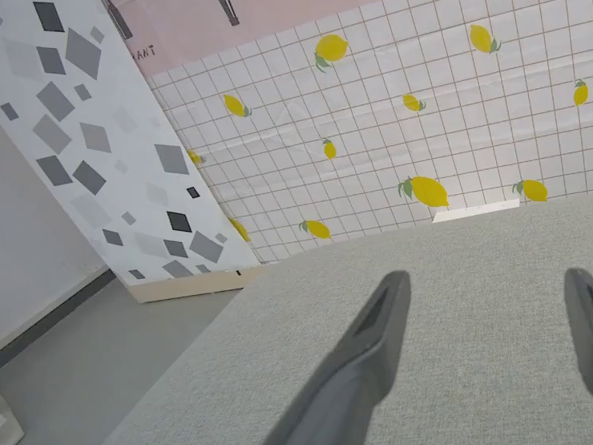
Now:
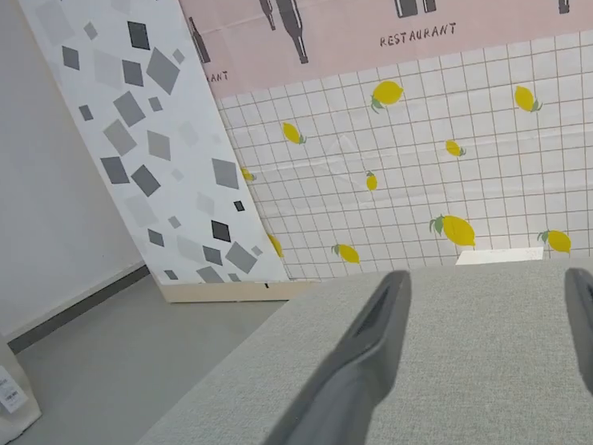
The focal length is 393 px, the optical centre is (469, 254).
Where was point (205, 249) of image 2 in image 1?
[167, 243]
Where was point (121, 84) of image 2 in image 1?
[41, 75]
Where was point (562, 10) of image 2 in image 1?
out of view
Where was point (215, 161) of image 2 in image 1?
[158, 147]
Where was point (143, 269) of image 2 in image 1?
[107, 272]
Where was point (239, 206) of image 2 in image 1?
[193, 193]
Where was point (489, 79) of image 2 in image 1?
[440, 21]
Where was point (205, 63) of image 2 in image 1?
[128, 39]
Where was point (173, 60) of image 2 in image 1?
[92, 40]
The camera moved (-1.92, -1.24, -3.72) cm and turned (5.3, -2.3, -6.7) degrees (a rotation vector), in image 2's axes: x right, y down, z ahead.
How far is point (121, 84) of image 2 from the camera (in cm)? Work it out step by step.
Same point in image 1: (41, 75)
Lens distortion: too large to triangulate
Estimated depth ≈ 104.7 cm
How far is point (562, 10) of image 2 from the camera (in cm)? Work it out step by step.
Same point in image 1: out of view, so can't triangulate
Estimated depth ≈ 78.0 cm
